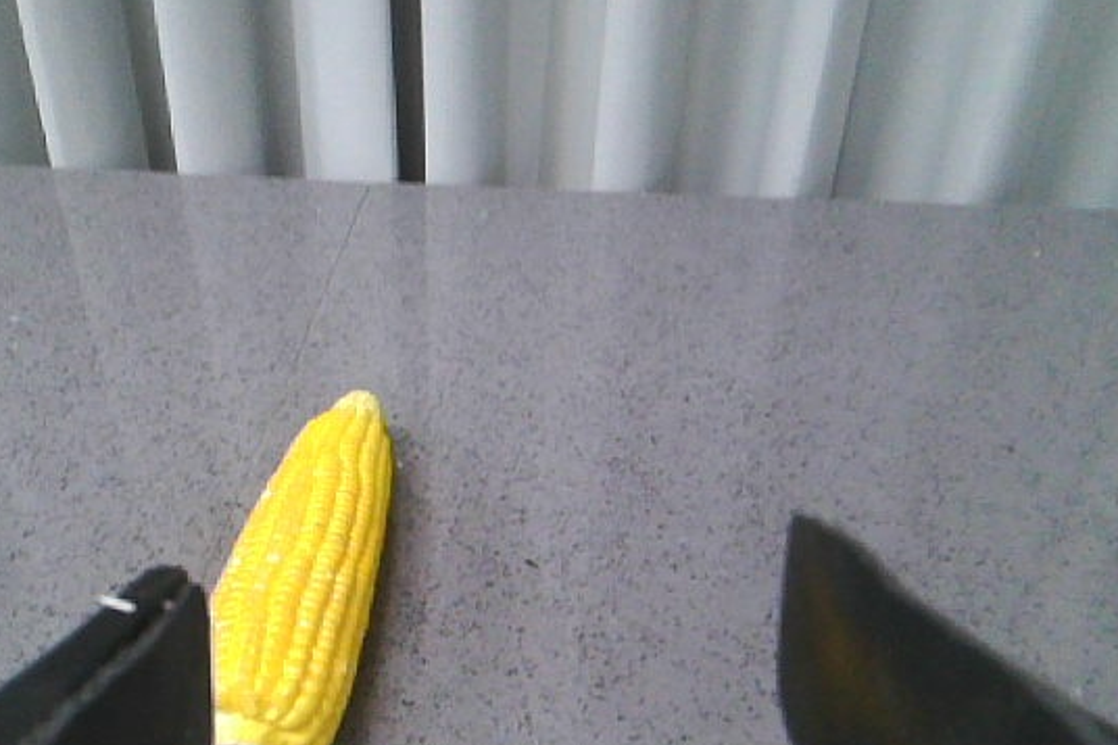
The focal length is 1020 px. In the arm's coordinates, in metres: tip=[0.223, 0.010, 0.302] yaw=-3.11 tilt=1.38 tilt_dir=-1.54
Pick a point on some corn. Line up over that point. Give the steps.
Corn: at (307, 585)
Where the gripper would land: below the picture
Error right in the picture ≈ -0.064 m
Error up in the picture ≈ 0.159 m
Picture right, in the arm's axes = (cos(yaw), sin(yaw)) = (cos(-3.11), sin(-3.11)) = (-1.000, -0.032)
Picture up, in the arm's axes = (-sin(yaw), cos(yaw)) = (0.032, -1.000)
Move = error right × picture right + error up × picture up = -0.064 × (-1.000, -0.032) + 0.159 × (0.032, -1.000) = (0.069, -0.157) m
New position = tip + move = (0.223, 0.010) + (0.069, -0.157) = (0.292, -0.147) m
Distance to move = √(0.069² + (-0.157)²) = 0.171 m
Lined up before the move (within 0.02 m)? 0.171 ≥ 0.02, so no
